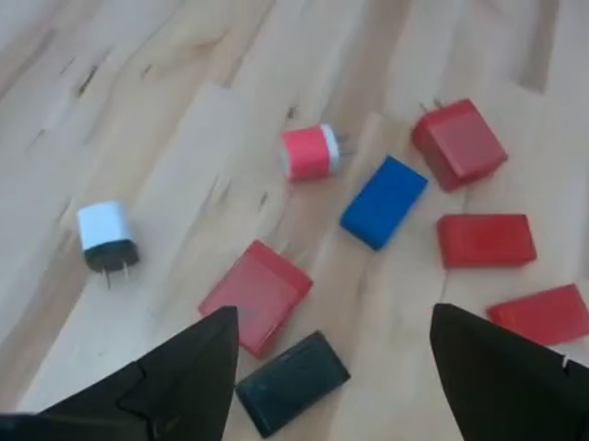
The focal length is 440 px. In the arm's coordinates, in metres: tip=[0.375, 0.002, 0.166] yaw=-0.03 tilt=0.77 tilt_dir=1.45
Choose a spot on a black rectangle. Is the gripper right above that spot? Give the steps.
Black rectangle: pixel (292, 383)
Spot straight below the gripper: (296, 391)
Gap right in the image ≈ -0.002 m
Gap up in the image ≈ 0.005 m
Image right, in the arm's axes = (cos(yaw), sin(yaw)) = (cos(-0.03), sin(-0.03)) = (1.000, -0.030)
Image up, in the arm's axes = (-sin(yaw), cos(yaw)) = (0.030, 1.000)
Move = gap right × image right + gap up × image up = -0.002 × (1.000, -0.030) + 0.005 × (0.030, 1.000) = (-0.002, 0.005) m
New position = tip + move = (0.375, 0.002) + (-0.002, 0.005) = (0.373, 0.007) m
Length of the move = √((-0.002)² + 0.005²) = 0.005 m
Lined up (within 0.02 m)? 0.005 < 0.02, so yes
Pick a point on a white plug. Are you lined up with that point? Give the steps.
White plug: pixel (109, 236)
Spot straight below the gripper: (296, 391)
Gap right in the image ≈ -0.113 m
Gap up in the image ≈ 0.085 m
Image right, in the arm's axes = (cos(yaw), sin(yaw)) = (cos(-0.03), sin(-0.03)) = (1.000, -0.030)
Image up, in the arm's axes = (-sin(yaw), cos(yaw)) = (0.030, 1.000)
Move = gap right × image right + gap up × image up = -0.113 × (1.000, -0.030) + 0.085 × (0.030, 1.000) = (-0.110, 0.088) m
New position = tip + move = (0.375, 0.002) + (-0.110, 0.088) = (0.265, 0.090) m
Length of the move = √((-0.110)² + 0.088²) = 0.141 m
Lined up (within 0.02 m)? 0.141 ≥ 0.02, so no
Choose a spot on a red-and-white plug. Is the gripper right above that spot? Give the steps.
Red-and-white plug: pixel (310, 152)
Spot straight below the gripper: (296, 391)
Gap right in the image ≈ 0.006 m
Gap up in the image ≈ 0.152 m
Image right, in the arm's axes = (cos(yaw), sin(yaw)) = (cos(-0.03), sin(-0.03)) = (1.000, -0.030)
Image up, in the arm's axes = (-sin(yaw), cos(yaw)) = (0.030, 1.000)
Move = gap right × image right + gap up × image up = 0.006 × (1.000, -0.030) + 0.152 × (0.030, 1.000) = (0.011, 0.152) m
New position = tip + move = (0.375, 0.002) + (0.011, 0.152) = (0.386, 0.154) m
Length of the move = √(0.011² + 0.152²) = 0.152 m
Lined up (within 0.02 m)? 0.152 ≥ 0.02, so no
